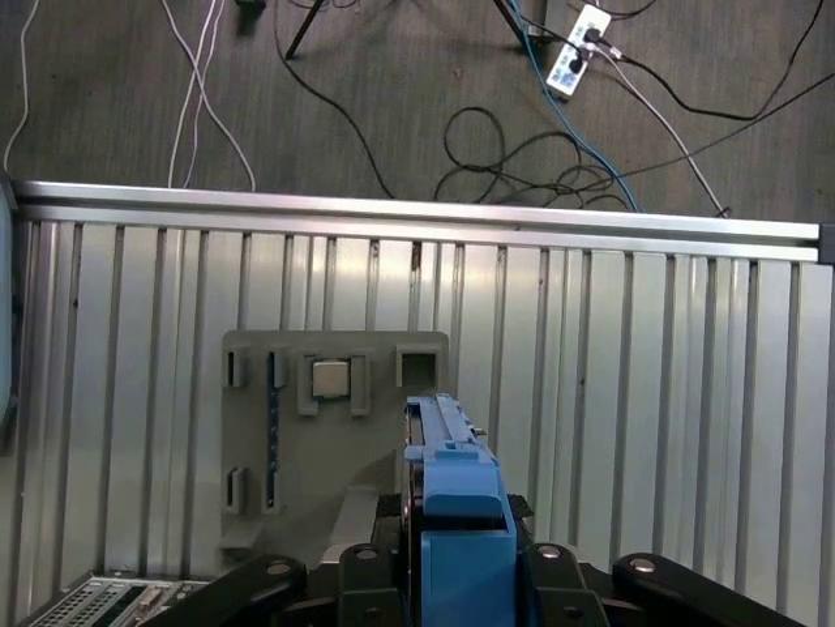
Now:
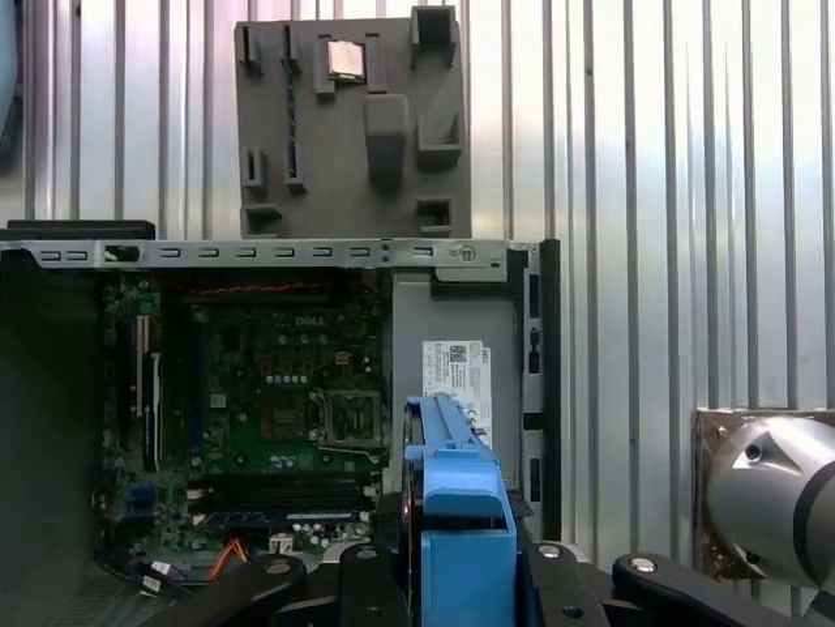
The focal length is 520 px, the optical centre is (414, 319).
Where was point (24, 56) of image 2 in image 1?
[21, 358]
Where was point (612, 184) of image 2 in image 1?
[599, 502]
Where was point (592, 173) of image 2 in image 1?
[579, 489]
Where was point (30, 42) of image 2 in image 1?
[28, 344]
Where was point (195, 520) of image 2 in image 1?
out of view
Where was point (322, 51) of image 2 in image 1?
[307, 371]
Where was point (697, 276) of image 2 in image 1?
hidden
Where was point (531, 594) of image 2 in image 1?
on the gripper
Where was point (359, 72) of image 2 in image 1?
[343, 391]
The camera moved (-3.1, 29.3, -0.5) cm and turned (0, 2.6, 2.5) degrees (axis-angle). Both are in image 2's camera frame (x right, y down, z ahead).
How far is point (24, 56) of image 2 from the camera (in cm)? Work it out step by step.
Match in image 1: (21, 358)
Lens distortion: small
Corrected for the turn = (21, 358) rotated by (0, -2.6, -2.5) degrees = (-15, 378)
Disparity in y = 378 - 56 = 322 px
Pixels from centre = 378 - 319 = 59 px
Depth = (focal length × move down - pixels from centre × move ahead) / disparity = (520 × 29.3 - 59 × (-0.5)) / 322 = (15236 - (-29.5)) / 322 = 15265.5 / 322 = 47.4 cm
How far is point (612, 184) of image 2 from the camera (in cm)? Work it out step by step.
Match in image 1: (599, 502)
Lens distortion: small
Corrected for the turn = (599, 502) rotated by (0, -2.6, -2.5) degrees = (580, 492)
Disparity in y = 492 - 184 = 308 px
Pixels from centre = 492 - 319 = 173 px
Depth = (focal length × move down - pixels from centre × move ahead) / disparity = (520 × 29.3 - 173 × (-0.5)) / 308 = (15236 - (-86.5)) / 308 = 15322.5 / 308 = 49.7 cm
